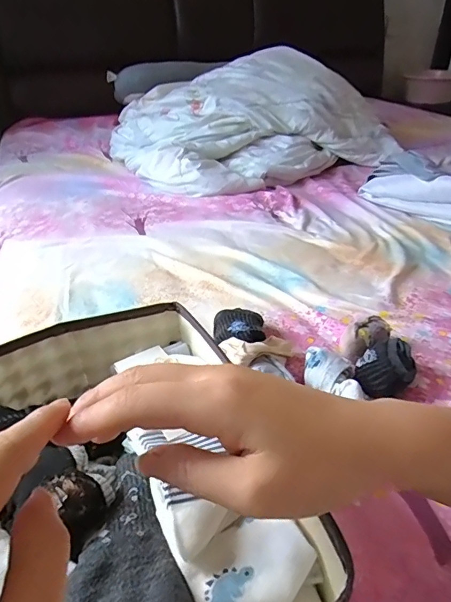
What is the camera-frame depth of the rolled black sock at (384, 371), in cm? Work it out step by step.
Edges: (354, 369), (416, 369)
Actual size across the line of sight ~ 7.3 cm
Apparent size = 416 - 354 = 62 px
Focal length ~ 430 px
Depth = focal length * actual size / apparent size = 430 * 7.3 / 62 = 50.6 cm
